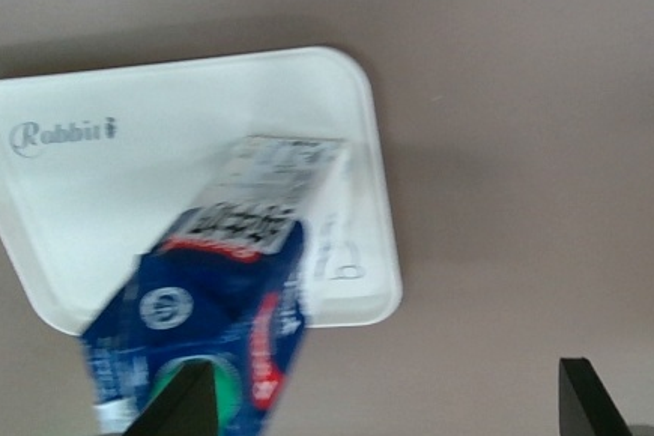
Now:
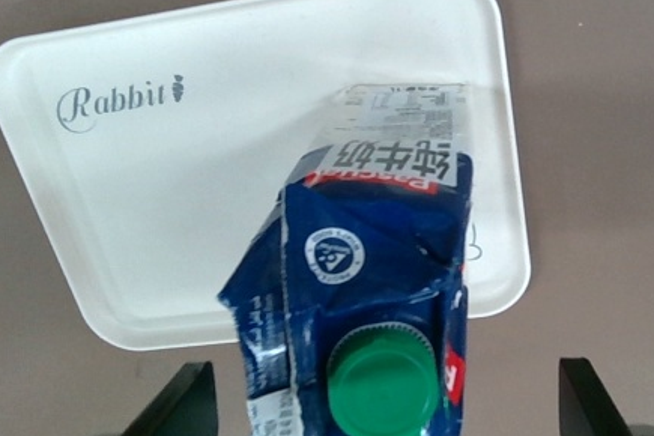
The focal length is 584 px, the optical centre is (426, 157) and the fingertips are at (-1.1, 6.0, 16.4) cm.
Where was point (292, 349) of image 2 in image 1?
[126, 374]
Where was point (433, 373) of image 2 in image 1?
[239, 389]
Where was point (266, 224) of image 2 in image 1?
[128, 279]
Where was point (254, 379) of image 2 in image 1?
[105, 391]
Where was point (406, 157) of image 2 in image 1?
[250, 224]
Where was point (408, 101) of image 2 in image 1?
[287, 157]
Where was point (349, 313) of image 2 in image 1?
[171, 350]
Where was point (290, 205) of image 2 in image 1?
[141, 270]
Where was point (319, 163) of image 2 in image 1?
[182, 227]
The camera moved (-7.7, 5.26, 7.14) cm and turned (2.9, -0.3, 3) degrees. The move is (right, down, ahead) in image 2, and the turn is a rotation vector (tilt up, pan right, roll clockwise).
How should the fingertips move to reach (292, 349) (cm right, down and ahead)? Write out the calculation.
In image 1: (126, 374)
Lens distortion: small
With the camera's turn undone = (126, 374) rotated by (-2.9, 0.3, -3) degrees = (136, 423)
Disparity in x = 136 - 292 = -156 px
Pixels from centre = 136 - 426 = -290 px
Depth = (focal length * move right - pixels from centre * move ahead) / disparity = (584 * (-7.7) - (-290) * 7.14) / (-156) = (-4496.8 - (-2070.6)) / (-156) = -2426.2 / (-156) = 15.6 cm
Right of the camera = (x - centre x) * depth / focal length = (292 - 426) * 15.6 / 584 = -3.6 cm
Down from the camera = (y - centre y) * depth / focal length = (349 - 157) * 15.6 / 584 = 5.1 cm
Offset = (right, down, depth) - fingertips = (-3.6, 5.1, 15.6) - (-1.1, 6.0, 16.4) = (-2.5, -0.9, -0.8) cm
Is that point where the fingertips would close? maybe
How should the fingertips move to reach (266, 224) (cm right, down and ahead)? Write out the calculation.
In image 1: (128, 279)
Lens distortion: small
With the camera's turn undone = (128, 279) rotated by (-2.9, 0.3, -3) degrees = (136, 325)
Disparity in x = 136 - 266 = -130 px
Pixels from centre = 136 - 426 = -290 px
Depth = (focal length * move right - pixels from centre * move ahead) / disparity = (584 * (-7.7) - (-290) * 7.14) / (-130) = (-4496.8 - (-2070.6)) / (-130) = -2426.2 / (-130) = 18.7 cm
Right of the camera = (x - centre x) * depth / focal length = (266 - 426) * 18.7 / 584 = -5.1 cm
Down from the camera = (y - centre y) * depth / focal length = (224 - 157) * 18.7 / 584 = 2.1 cm
Offset = (right, down, depth) - fingertips = (-5.1, 2.1, 18.7) - (-1.1, 6.0, 16.4) = (-4.0, -3.9, 2.3) cm
Is that point where the fingertips would close? no
